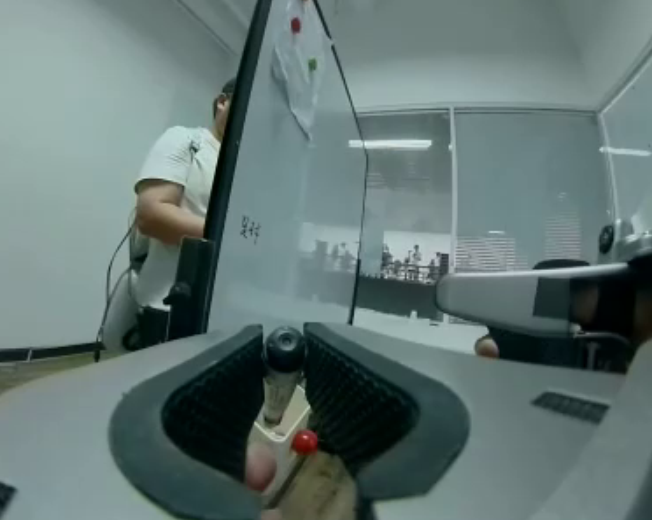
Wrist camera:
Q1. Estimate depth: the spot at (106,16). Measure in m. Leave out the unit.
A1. 1.01

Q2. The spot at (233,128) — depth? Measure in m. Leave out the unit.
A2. 0.25

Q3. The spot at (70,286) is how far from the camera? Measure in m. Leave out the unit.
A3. 1.43

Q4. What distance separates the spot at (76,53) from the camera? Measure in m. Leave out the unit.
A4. 0.95

